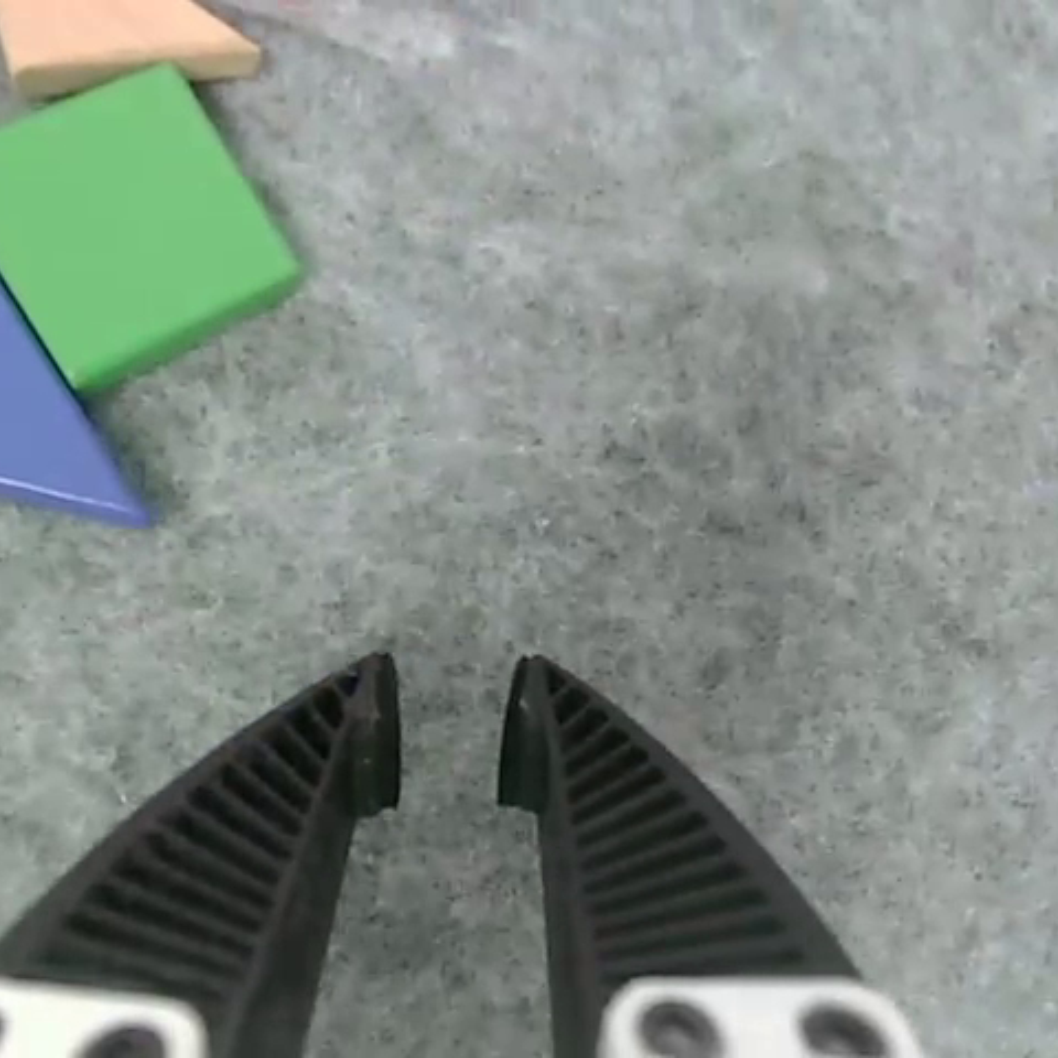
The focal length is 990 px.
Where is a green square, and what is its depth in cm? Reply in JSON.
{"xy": [113, 221], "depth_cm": 13.5}
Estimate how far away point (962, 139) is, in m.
0.18
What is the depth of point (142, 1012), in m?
0.07
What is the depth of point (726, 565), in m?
0.16
